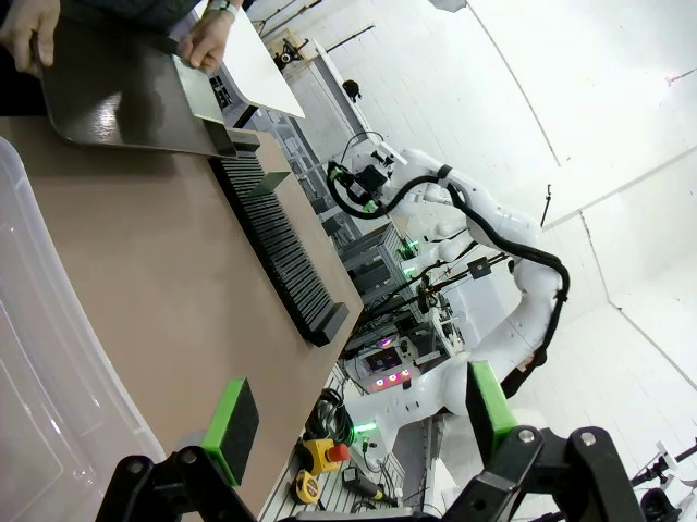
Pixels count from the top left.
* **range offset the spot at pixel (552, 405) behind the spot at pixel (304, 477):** 2.55 m
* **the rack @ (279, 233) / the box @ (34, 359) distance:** 0.61 m
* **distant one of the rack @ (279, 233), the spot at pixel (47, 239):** the rack @ (279, 233)
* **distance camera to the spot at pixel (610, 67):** 3.21 m
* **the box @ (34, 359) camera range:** 0.28 m
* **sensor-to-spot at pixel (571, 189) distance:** 3.88 m
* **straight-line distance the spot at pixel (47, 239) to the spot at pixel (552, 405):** 3.98 m
